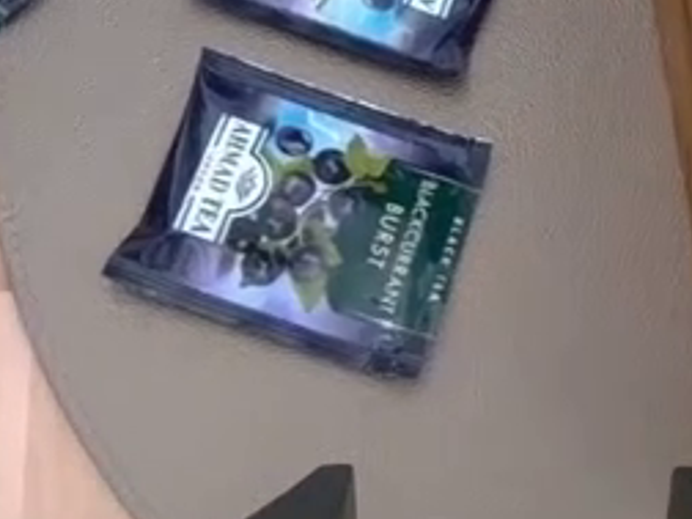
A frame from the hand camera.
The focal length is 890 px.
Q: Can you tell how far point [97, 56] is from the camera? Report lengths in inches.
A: 9
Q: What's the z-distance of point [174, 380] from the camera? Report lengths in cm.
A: 21
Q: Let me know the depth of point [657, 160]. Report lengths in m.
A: 0.23
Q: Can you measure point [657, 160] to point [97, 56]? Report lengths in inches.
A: 6
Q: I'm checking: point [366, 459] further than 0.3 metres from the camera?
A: No.
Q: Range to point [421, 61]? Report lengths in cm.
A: 23
